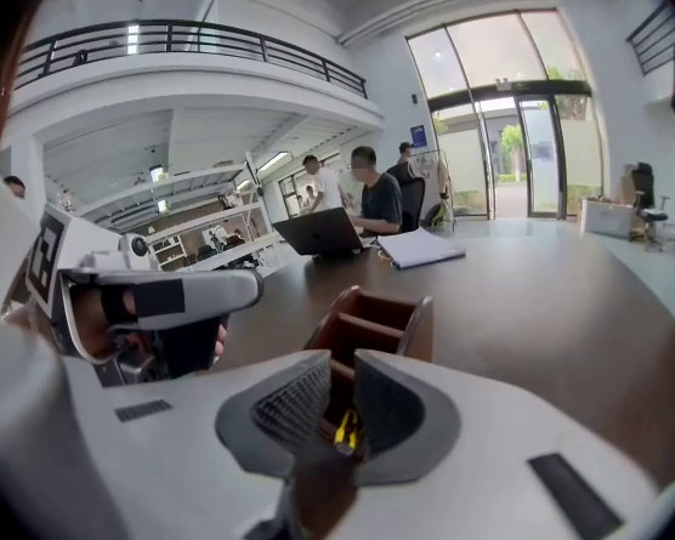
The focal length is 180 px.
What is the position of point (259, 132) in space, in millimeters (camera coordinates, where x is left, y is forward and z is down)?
(1396, 2575, -2380)

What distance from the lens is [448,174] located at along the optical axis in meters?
2.818

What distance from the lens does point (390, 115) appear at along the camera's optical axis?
2.903m

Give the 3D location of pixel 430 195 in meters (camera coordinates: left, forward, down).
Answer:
(-1.795, 3.125, -1.412)

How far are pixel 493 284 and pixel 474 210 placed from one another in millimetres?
4044

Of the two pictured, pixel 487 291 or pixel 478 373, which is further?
pixel 487 291

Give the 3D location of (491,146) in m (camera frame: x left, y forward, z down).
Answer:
(-2.956, 2.410, -2.325)

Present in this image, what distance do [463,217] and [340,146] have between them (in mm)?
3274

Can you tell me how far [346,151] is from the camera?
12.460 feet

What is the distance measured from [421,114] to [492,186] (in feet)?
6.537

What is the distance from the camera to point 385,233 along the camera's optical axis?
1177 millimetres

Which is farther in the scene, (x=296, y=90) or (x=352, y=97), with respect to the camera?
(x=352, y=97)

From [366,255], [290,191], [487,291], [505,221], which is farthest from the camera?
[290,191]

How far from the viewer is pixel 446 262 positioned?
18.42 inches

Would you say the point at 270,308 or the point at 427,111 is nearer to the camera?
the point at 270,308

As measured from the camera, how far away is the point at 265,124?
7.774ft

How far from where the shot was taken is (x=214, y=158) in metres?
2.800

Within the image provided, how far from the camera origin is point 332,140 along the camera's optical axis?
12.503ft

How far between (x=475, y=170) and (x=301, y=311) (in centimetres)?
423.2

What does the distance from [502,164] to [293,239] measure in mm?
4222

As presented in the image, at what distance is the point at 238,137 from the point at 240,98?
4.812 feet

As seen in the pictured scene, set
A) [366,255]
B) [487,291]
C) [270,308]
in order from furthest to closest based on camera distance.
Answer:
[366,255] → [270,308] → [487,291]

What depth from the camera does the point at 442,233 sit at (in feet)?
9.747
